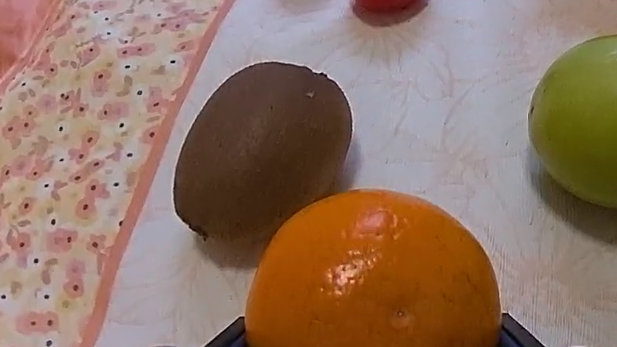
Does a 8 cm opening suffice to grasp the kiwi near 264,149 across its width?
Yes
Along the viewing direction, how far away is the apple near 613,114 (cm)?
15.2 cm
How far from the camera would you say the large orange near 373,312 is (cm)?
11.5 cm
distance camera the kiwi near 264,149
(Unit: cm)
16.8 cm
